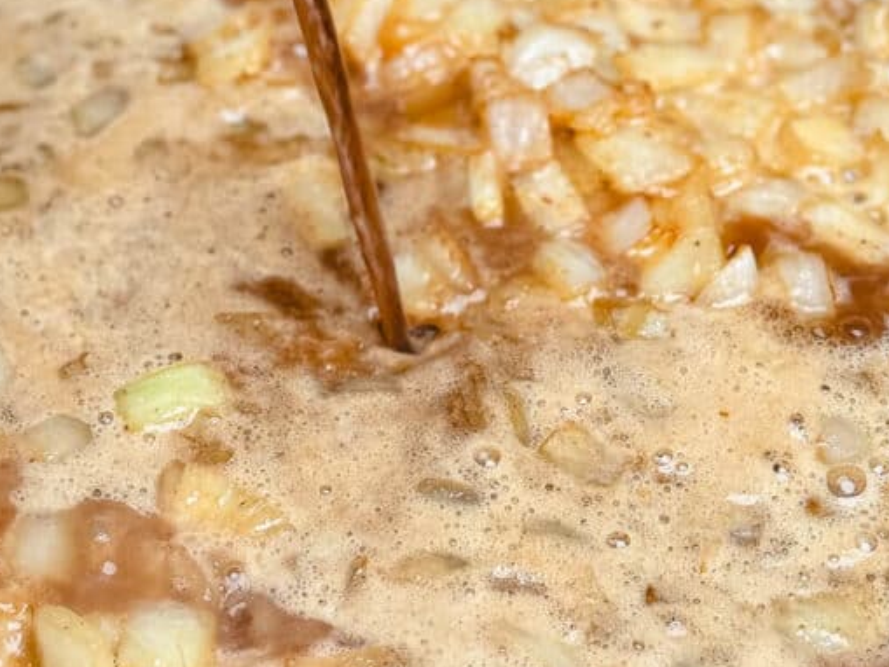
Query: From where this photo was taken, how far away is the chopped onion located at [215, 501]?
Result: 518 millimetres
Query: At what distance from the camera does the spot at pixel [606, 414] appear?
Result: 536 millimetres
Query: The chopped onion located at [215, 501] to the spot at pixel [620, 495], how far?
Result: 75 millimetres
